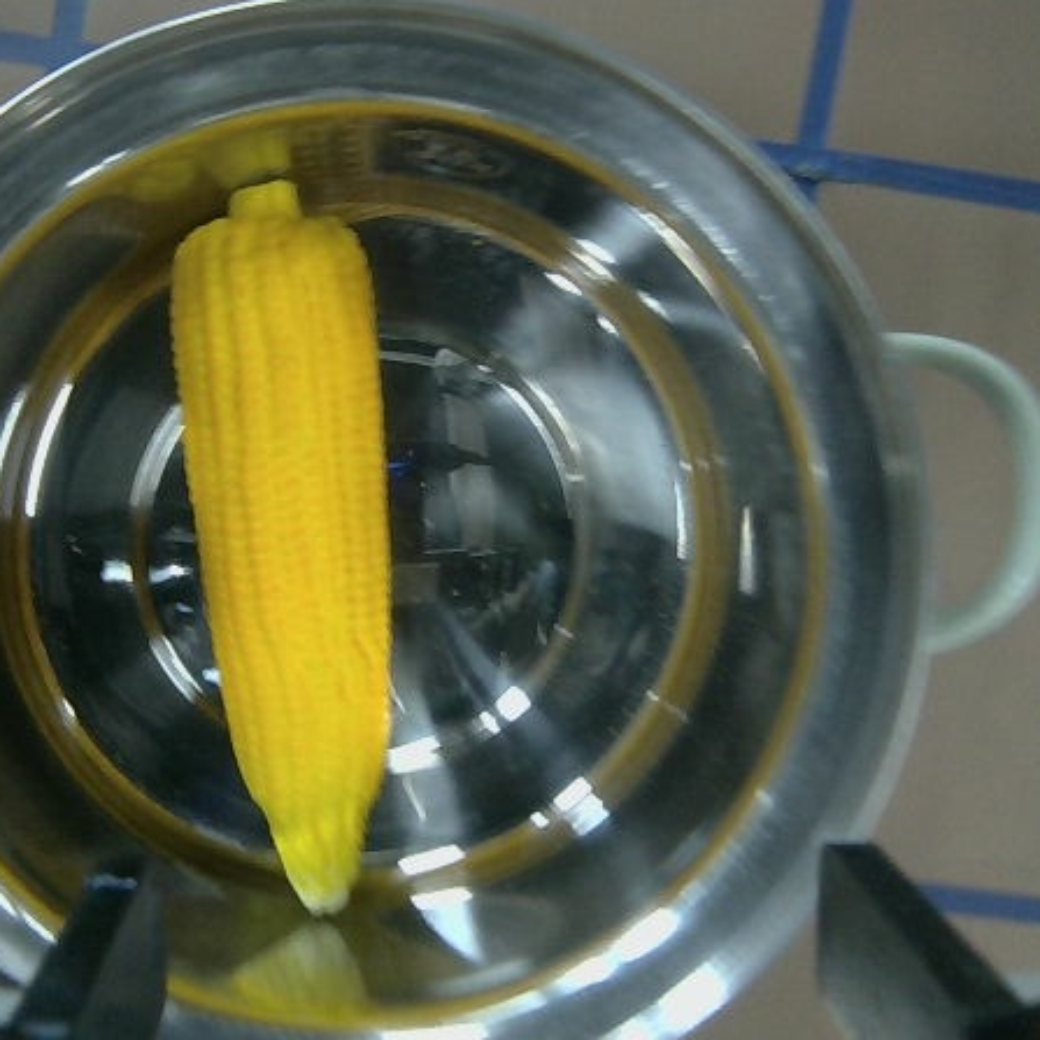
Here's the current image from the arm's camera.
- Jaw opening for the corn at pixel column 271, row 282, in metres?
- Approximately 0.046m
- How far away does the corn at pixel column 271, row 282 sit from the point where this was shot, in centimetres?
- Approximately 25.1cm
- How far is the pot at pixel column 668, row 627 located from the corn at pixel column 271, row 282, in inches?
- Approximately 5.5in
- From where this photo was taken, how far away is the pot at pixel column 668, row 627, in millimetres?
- Approximately 290mm
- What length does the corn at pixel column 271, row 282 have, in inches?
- Approximately 7.3in
